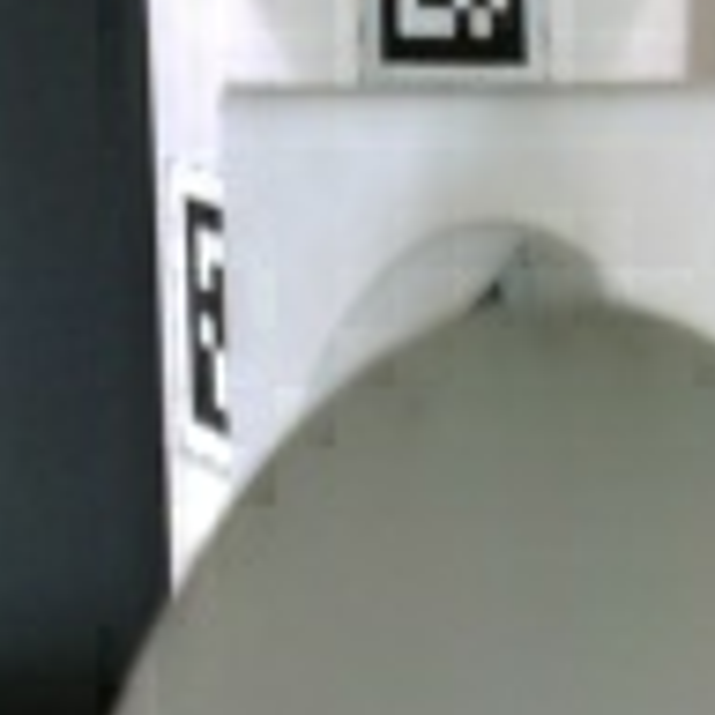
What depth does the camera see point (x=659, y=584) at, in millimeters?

68

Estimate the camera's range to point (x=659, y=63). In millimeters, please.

167

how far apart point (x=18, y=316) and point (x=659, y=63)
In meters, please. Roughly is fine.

0.10

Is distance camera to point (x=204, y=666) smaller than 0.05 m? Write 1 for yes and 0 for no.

0

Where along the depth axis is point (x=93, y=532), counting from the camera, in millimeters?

196

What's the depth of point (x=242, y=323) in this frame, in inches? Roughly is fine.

5

